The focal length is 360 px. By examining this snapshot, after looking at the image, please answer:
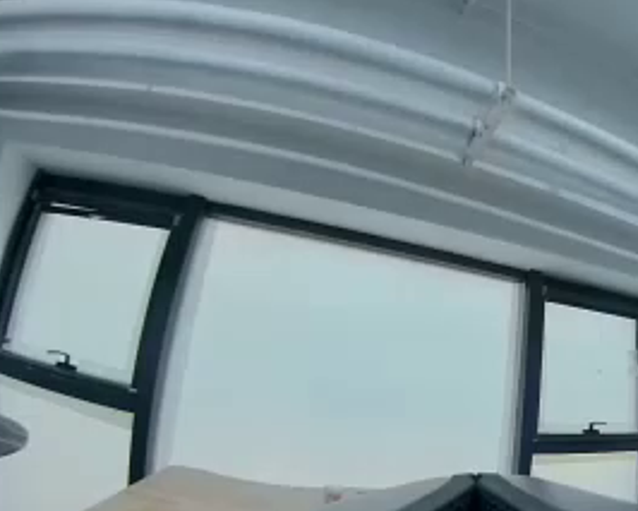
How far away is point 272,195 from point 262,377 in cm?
76.7

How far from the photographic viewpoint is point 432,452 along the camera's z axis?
1.468 m

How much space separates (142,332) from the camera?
5.125 feet

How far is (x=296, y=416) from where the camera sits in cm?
154.5

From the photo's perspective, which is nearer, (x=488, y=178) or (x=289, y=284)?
(x=488, y=178)

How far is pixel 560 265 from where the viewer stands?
147.7 centimetres

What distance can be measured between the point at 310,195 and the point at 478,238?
720mm

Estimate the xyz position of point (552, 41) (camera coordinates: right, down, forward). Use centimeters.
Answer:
(125.9, -135.0, 172.6)

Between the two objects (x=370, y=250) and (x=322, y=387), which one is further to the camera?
(x=370, y=250)

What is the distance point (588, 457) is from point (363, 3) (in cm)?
268.4

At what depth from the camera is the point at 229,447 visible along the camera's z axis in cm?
150.9

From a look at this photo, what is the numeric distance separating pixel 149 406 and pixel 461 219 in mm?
1494

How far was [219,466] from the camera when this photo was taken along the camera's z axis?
148.2cm

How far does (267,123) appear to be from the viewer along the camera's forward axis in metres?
1.545

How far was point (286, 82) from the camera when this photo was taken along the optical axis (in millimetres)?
1246

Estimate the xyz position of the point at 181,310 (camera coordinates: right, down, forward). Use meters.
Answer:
(-0.614, 0.230, 1.679)

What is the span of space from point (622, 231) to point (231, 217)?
6.330 feet

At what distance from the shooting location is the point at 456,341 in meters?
1.635

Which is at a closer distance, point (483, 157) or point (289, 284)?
point (483, 157)

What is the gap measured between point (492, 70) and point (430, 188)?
0.767m

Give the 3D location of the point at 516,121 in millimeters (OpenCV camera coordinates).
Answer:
(610, -466, 1045)
